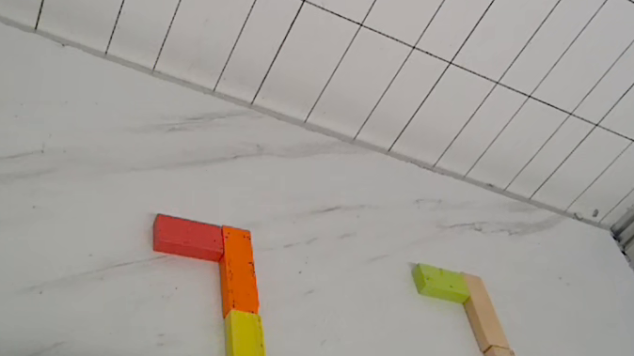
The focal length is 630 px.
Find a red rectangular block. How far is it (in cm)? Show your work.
Location: (182, 237)
Opposite edges: (153, 232), (223, 244)
Apparent span = sqrt((223 - 153)^2 + (244 - 232)^2) = 71 px
Actual span ≈ 6.2 cm
Distance = focal length * actual span / apparent span = 630 * 6.2 / 71 = 55.0 cm
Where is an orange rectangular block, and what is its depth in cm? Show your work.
Location: (239, 249)
Opposite edges: (235, 228), (241, 310)
Apparent span = sqrt((241 - 235)^2 + (310 - 228)^2) = 82 px
Actual span ≈ 7.3 cm
Distance = focal length * actual span / apparent span = 630 * 7.3 / 82 = 56.1 cm
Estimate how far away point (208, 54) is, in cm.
74.4
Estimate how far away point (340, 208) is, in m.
0.710
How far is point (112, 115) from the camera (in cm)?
63.7
